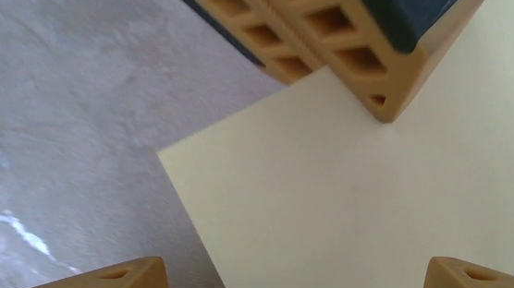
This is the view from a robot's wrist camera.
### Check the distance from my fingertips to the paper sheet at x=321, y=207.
1.8 cm

